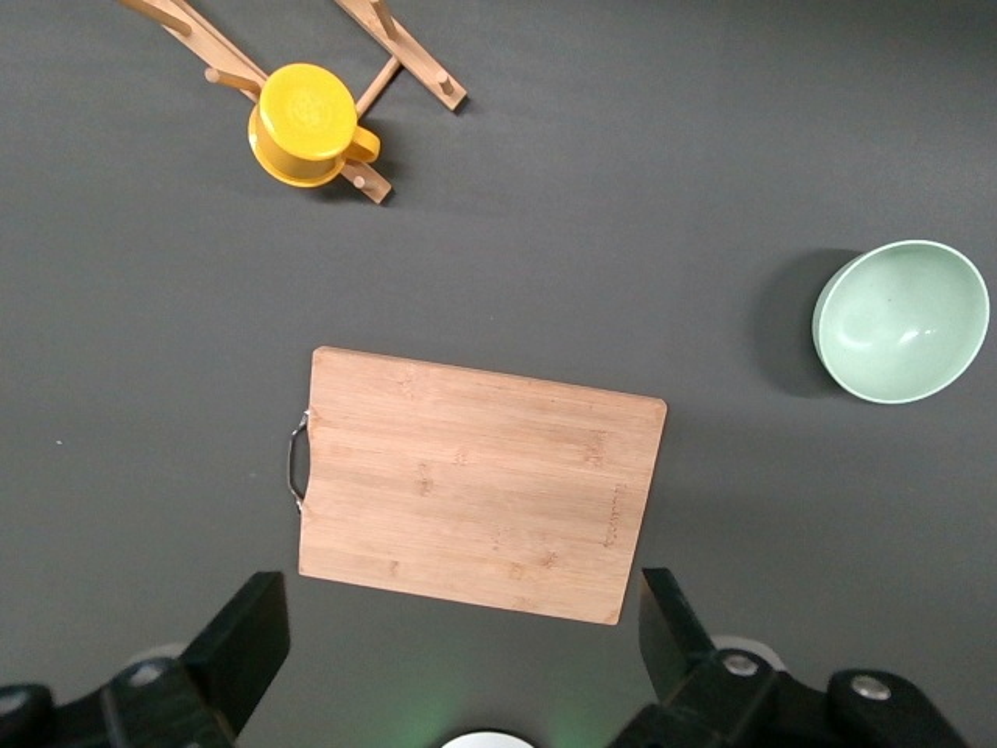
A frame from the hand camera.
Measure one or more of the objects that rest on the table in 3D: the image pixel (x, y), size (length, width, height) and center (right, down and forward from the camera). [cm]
1. light green bowl: [901, 321]; [12.7, 12.5, 4.9]; [33.9, -4.4, 51.5] cm

